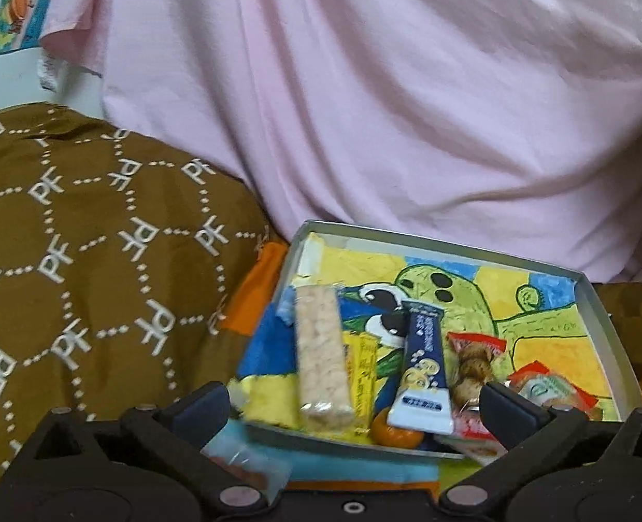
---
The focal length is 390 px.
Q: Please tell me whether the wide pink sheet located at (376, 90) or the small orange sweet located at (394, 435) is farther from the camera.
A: the wide pink sheet
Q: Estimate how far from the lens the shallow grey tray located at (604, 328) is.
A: roughly 344 mm
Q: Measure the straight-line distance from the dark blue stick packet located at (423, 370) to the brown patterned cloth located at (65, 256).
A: roughly 299 mm
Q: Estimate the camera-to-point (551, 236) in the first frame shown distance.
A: roughly 421 mm
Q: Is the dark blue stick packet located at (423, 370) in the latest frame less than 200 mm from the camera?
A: nope
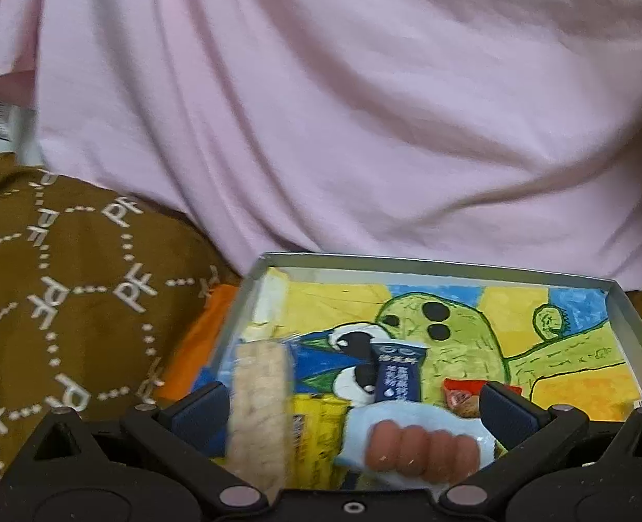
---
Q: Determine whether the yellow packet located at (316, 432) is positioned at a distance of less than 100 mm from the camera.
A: nope
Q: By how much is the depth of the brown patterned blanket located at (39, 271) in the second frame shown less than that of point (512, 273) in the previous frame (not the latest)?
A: 195 mm
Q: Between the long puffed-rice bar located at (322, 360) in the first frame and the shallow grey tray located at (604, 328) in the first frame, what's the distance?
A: roughly 323 mm
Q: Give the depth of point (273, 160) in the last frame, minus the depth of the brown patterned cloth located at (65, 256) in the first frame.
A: 74 mm
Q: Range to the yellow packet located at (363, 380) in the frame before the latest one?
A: roughly 295 mm
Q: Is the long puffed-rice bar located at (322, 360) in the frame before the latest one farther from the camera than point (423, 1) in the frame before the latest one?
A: nope
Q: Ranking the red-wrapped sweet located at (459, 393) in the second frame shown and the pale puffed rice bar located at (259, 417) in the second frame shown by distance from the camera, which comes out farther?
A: the red-wrapped sweet
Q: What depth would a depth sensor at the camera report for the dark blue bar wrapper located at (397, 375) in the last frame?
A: roughly 259 mm
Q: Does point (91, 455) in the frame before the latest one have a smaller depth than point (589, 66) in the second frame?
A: yep
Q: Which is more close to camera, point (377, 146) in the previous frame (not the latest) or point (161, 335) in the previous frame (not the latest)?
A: point (161, 335) in the previous frame (not the latest)
